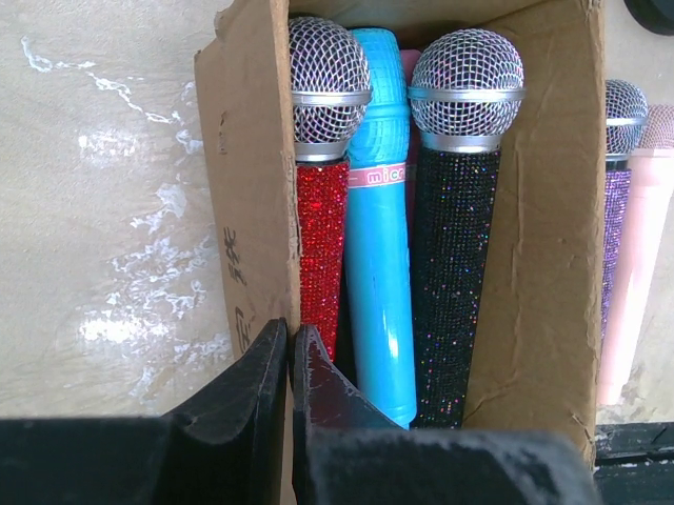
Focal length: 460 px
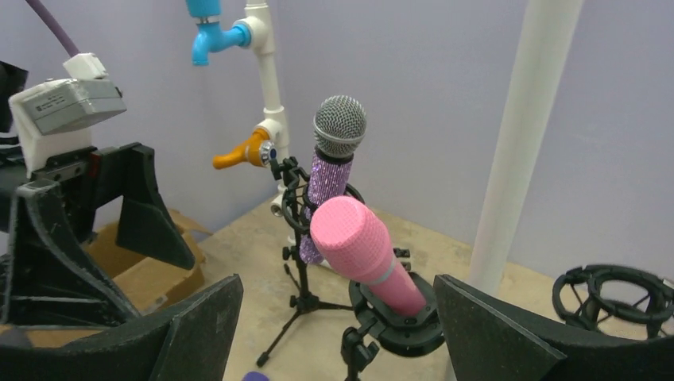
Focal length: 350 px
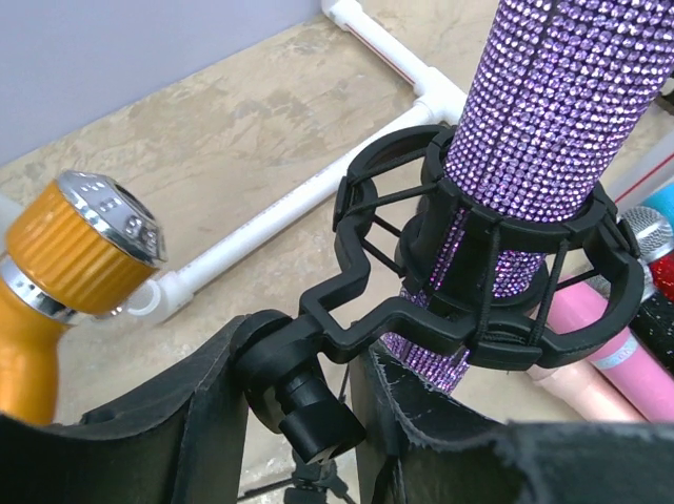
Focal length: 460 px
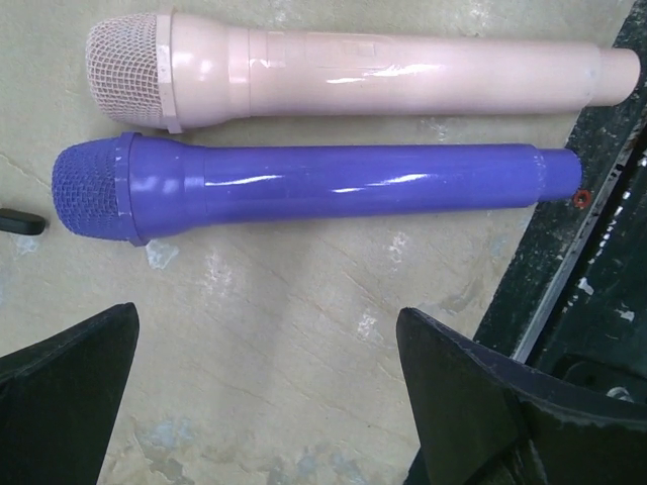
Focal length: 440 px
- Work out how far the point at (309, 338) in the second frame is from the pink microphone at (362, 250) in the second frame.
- roughly 43.1 centimetres
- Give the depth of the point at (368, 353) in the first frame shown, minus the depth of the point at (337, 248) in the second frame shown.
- 3.8 centimetres
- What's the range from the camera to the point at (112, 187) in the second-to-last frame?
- roughly 12.8 centimetres
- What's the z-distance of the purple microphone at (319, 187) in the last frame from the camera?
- roughly 18.8 centimetres
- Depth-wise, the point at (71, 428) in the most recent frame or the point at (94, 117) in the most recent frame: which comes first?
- the point at (71, 428) in the most recent frame
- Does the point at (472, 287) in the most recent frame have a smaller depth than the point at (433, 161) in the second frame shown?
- yep
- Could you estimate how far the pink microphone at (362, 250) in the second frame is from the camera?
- roughly 20.6 centimetres
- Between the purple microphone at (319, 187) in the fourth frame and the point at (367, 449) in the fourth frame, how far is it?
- roughly 16.9 centimetres
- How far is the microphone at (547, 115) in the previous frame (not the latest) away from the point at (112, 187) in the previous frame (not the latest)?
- roughly 11.4 centimetres
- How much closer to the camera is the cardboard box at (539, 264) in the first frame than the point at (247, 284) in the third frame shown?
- 20.5 centimetres
